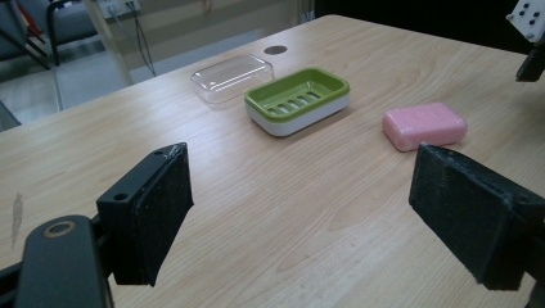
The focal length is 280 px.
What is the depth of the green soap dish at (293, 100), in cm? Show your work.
Actual size ≈ 13.7 cm
Opposite edges: (252, 118), (347, 82)
Size in the image = √((347 - 252)² + (118 - 82)²) = 102 px
Depth = focal length · actual size / size in the image = 280 · 13.7 / 102 = 37.6 cm
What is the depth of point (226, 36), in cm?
153.3
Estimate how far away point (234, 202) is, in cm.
28.7
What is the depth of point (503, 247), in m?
0.066
